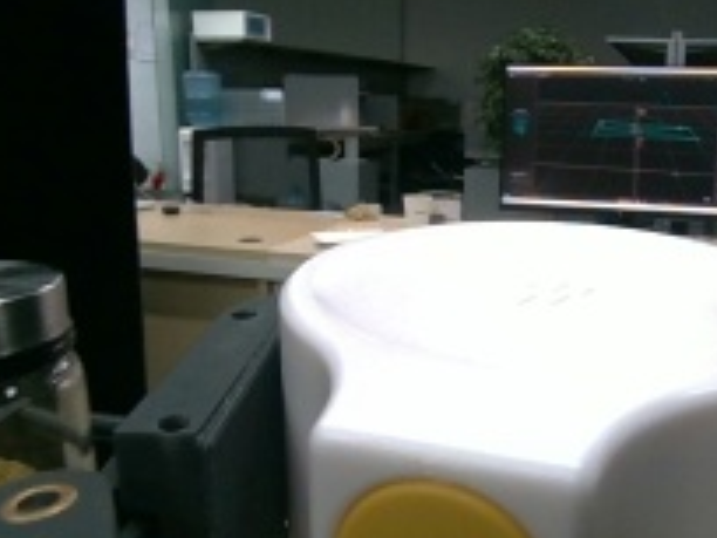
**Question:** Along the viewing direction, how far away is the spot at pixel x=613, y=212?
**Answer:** ~71.2 in.

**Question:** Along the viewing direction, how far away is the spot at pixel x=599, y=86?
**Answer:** ~69.8 in.

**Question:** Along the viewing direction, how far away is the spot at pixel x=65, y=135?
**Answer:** ~52.0 in.

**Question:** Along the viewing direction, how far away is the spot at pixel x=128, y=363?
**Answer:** ~50.1 in.

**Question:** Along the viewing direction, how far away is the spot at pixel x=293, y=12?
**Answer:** ~266.3 in.

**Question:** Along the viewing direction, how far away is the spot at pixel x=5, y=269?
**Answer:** ~9.2 in.

